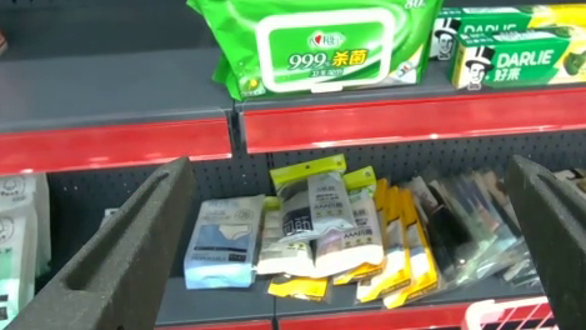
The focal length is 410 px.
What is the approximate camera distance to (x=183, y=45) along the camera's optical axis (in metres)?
0.50

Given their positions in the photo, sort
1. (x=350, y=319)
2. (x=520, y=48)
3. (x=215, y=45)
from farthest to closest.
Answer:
1. (x=350, y=319)
2. (x=215, y=45)
3. (x=520, y=48)

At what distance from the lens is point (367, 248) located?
0.65 metres

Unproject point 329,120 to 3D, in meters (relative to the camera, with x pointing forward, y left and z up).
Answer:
(0.379, -0.034, 0.040)

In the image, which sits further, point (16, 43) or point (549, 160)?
point (549, 160)

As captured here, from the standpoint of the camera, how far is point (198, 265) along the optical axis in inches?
27.05

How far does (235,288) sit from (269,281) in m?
0.06

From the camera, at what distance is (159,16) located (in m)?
0.56

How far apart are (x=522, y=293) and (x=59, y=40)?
75.3 cm

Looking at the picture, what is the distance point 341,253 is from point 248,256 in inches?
6.27

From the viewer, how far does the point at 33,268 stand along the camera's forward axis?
678 mm

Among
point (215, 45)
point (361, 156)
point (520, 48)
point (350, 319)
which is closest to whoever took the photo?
point (520, 48)

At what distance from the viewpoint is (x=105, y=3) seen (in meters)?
0.59

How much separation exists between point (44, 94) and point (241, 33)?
23.1 cm

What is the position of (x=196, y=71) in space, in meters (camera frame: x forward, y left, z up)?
(0.446, 0.101, 0.098)

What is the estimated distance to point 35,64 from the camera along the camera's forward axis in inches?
18.92

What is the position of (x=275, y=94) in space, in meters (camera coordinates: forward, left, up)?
(0.383, 0.015, 0.065)

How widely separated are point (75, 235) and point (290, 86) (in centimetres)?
62.9

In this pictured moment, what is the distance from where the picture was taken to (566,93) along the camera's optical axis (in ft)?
1.22

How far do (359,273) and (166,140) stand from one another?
398 millimetres

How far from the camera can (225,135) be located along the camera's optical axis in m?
0.39

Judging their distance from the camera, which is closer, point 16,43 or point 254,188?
point 16,43
